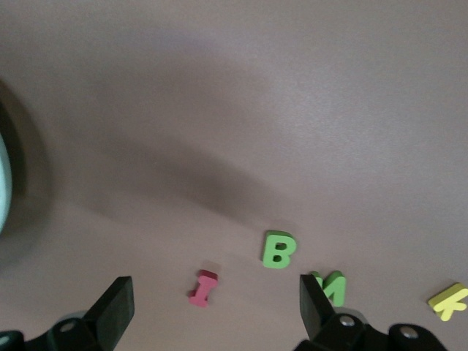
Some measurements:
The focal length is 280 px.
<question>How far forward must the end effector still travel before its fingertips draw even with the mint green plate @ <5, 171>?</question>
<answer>4.1 centimeters</answer>
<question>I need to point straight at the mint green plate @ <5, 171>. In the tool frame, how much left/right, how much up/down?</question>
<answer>left: 15.0 centimeters, then up: 5.9 centimeters</answer>
